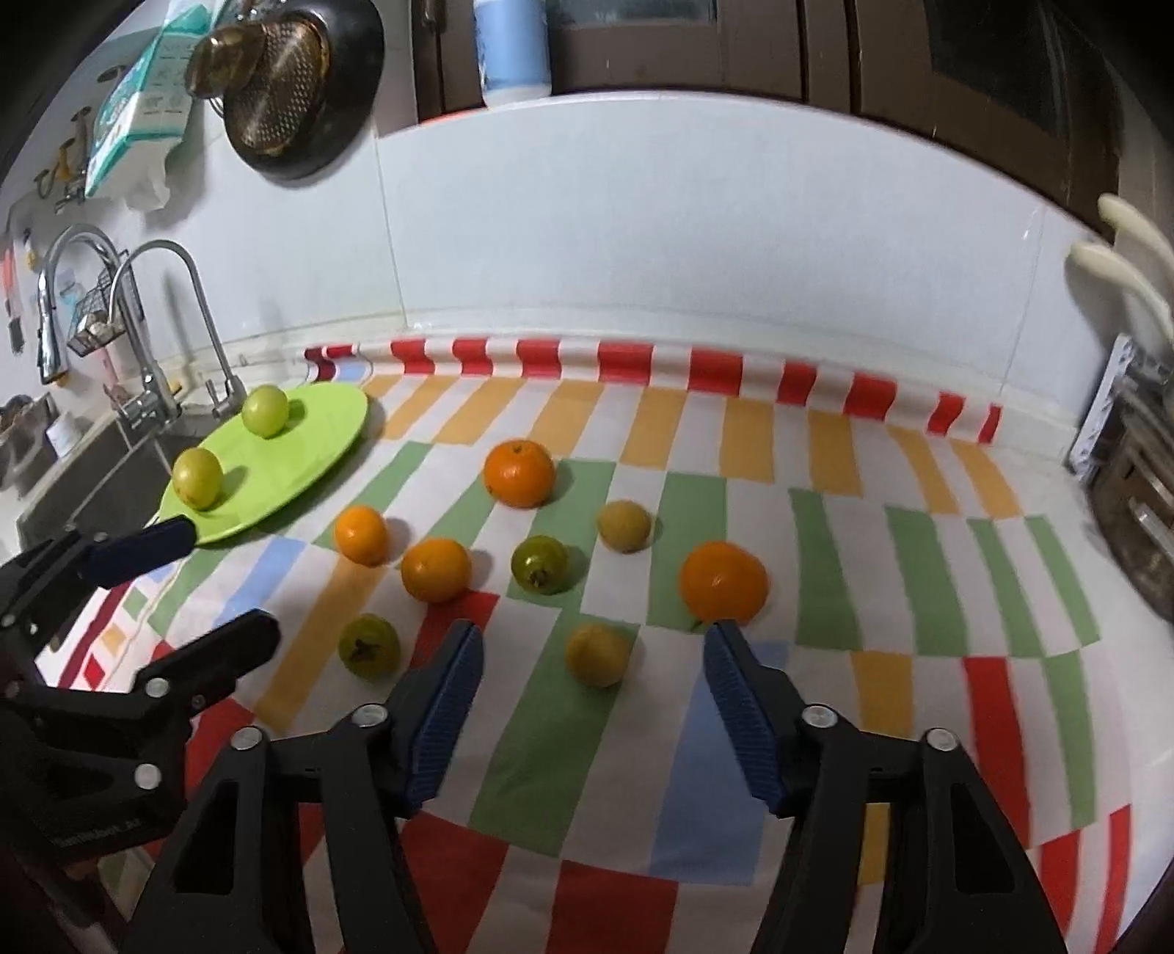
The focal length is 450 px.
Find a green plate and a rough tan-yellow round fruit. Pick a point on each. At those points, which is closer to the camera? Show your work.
Green plate: pixel (271, 472), depth ≈ 30.6 cm
Rough tan-yellow round fruit: pixel (621, 521), depth ≈ 22.7 cm
Depths: 22.7 < 30.6
Closer: rough tan-yellow round fruit
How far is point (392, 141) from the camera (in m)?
0.275
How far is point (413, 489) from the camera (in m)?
0.283
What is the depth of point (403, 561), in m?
0.208
